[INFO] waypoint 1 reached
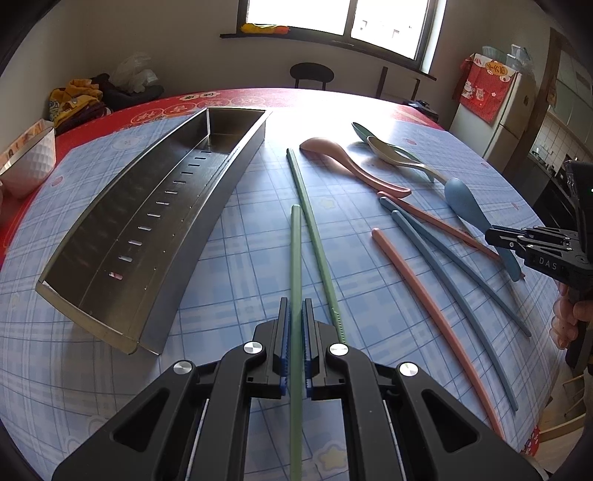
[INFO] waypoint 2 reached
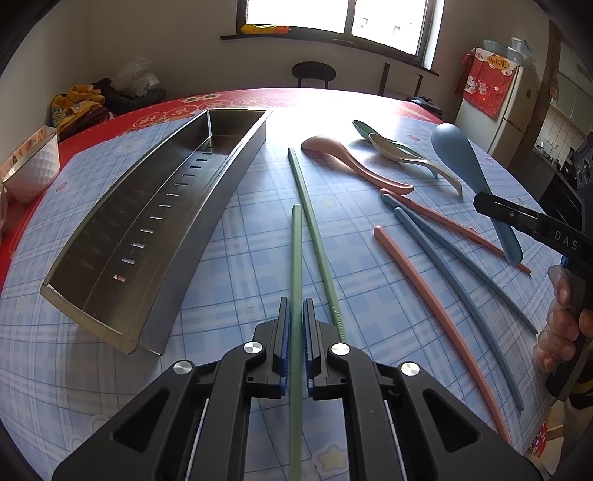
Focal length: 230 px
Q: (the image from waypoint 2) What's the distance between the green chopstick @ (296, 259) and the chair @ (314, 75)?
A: around 127.8cm
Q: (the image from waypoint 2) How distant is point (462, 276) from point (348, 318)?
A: around 11.5cm
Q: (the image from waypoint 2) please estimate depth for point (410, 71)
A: around 111.8cm
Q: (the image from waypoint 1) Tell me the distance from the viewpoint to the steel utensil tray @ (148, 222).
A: around 16.1cm
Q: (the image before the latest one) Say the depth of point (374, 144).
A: around 27.1cm
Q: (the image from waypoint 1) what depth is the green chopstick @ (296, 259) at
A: around 15.6cm
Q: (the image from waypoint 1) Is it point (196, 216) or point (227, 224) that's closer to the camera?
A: point (196, 216)
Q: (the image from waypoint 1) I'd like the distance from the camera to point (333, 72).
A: around 107.6cm
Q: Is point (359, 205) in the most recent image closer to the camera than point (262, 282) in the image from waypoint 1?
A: no
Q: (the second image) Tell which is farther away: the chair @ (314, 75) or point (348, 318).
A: the chair @ (314, 75)
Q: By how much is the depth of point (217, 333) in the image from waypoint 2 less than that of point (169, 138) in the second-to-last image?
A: 7.1cm
